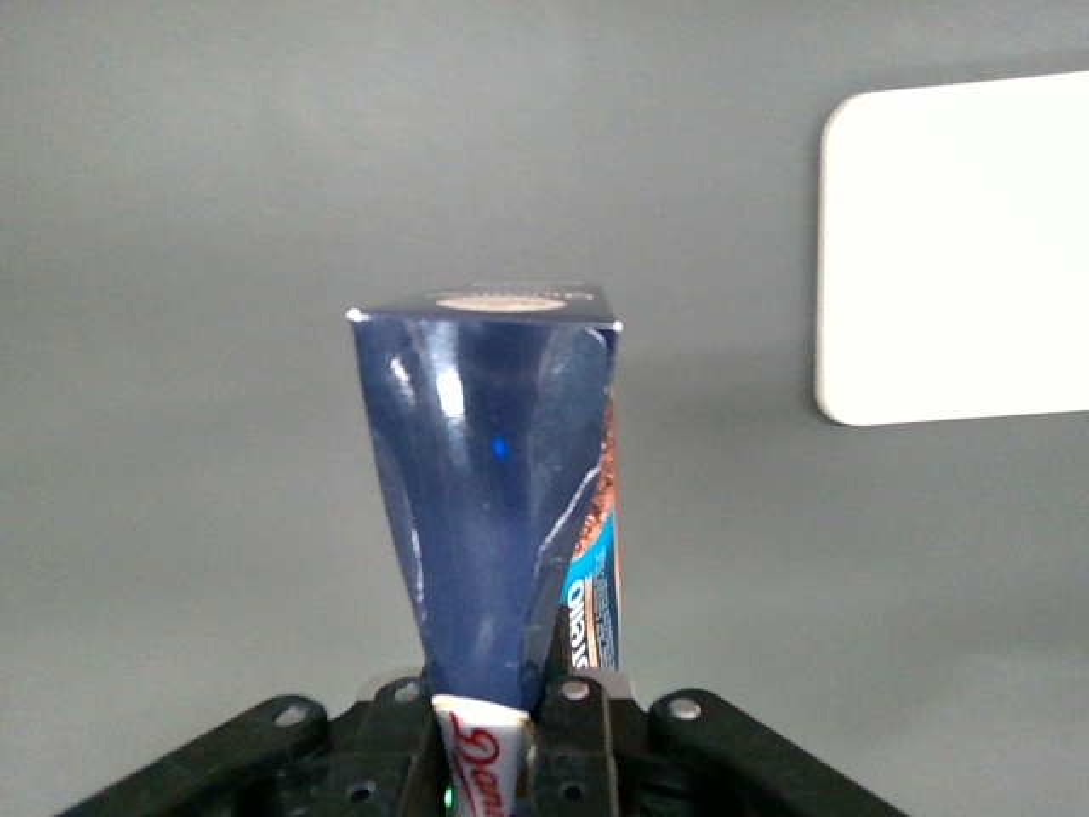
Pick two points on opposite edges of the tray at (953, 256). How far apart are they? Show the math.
Actual size: about 27.0 cm
Edges: (951, 85), (951, 419)
Size in pixels = 419 - 85 = 334 px
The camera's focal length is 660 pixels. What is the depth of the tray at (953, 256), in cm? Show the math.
Distance from the camera = focal length * actual size / size in pixels = 660 * 27.0 / 334 = 53.4 cm
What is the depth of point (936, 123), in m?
0.511
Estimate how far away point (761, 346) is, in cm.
57.1
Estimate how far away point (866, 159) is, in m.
0.520
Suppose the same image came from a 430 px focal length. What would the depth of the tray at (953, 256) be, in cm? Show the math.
Distance from the camera = focal length * actual size / size in pixels = 430 * 27.0 / 334 = 34.8 cm
